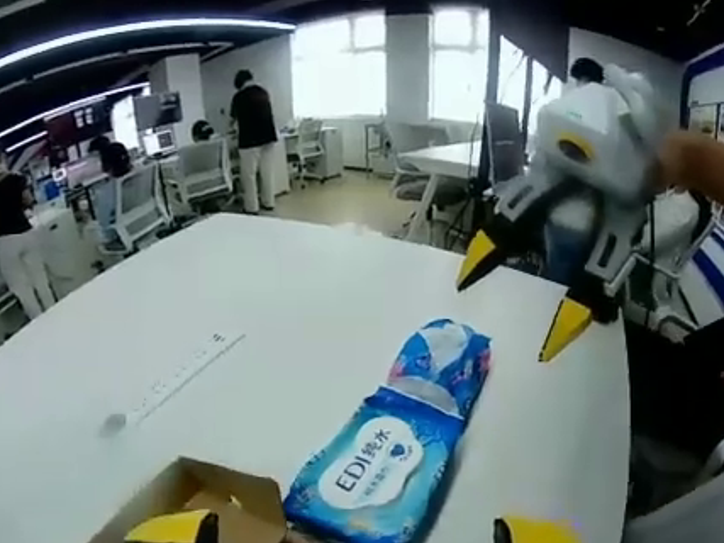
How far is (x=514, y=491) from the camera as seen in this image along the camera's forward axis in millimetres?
285

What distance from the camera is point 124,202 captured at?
1998 millimetres

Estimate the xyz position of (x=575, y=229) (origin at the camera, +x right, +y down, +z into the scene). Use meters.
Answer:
(0.147, -0.037, 0.217)

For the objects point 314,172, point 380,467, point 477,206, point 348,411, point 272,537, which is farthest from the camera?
point 314,172

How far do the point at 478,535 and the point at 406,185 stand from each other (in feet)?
8.08

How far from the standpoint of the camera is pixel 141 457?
318 millimetres

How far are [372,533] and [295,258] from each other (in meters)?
0.61

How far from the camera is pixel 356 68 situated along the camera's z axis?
4335 mm

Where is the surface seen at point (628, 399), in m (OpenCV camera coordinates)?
(0.386, 0.157, 0.384)

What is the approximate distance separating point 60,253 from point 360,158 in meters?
3.76

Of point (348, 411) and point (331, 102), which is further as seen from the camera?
point (331, 102)

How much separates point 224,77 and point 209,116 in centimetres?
74.5

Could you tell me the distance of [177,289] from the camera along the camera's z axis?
67.4 centimetres

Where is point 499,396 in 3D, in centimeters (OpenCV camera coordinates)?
(17.5, 15.0, 40.5)

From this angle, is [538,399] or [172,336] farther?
[172,336]

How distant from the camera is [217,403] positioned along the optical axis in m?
0.40

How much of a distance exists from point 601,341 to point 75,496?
0.81 metres

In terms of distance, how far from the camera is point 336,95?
4585 mm

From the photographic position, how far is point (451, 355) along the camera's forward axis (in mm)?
385

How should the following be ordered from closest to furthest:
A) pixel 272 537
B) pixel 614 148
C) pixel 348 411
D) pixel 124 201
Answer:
pixel 614 148, pixel 272 537, pixel 348 411, pixel 124 201

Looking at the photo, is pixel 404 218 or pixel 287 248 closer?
pixel 287 248

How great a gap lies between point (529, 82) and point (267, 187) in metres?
2.68

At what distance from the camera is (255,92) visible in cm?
298.0
